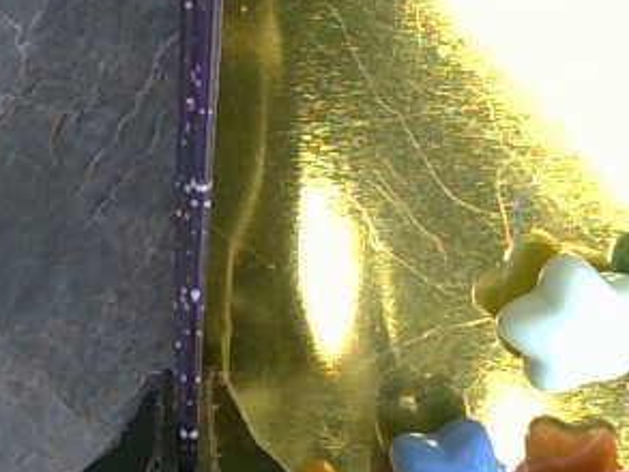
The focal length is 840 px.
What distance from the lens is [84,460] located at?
161 mm

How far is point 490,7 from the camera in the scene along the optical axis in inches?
5.82

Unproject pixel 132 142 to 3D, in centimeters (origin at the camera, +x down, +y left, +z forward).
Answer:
(-1.6, 3.2, 14.7)

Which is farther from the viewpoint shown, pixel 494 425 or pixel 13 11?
pixel 494 425

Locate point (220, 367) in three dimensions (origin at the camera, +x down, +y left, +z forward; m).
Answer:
(0.025, 0.018, 0.156)

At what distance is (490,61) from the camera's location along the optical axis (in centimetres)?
15.0

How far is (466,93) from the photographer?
151 millimetres

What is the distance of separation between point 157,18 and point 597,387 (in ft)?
0.349

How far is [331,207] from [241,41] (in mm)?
33

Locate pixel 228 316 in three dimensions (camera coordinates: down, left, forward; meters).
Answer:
(0.015, 0.016, 0.154)

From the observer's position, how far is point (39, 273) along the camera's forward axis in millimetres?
150

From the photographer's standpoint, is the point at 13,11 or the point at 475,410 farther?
the point at 475,410

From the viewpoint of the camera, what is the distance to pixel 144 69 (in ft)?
0.475

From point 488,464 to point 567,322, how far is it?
0.030 metres

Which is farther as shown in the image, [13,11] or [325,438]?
[325,438]

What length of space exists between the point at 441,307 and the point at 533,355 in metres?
0.018

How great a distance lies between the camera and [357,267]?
15.5 centimetres

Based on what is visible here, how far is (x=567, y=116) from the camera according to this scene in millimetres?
154

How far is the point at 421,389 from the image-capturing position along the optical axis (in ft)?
0.531

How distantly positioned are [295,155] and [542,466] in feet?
0.258
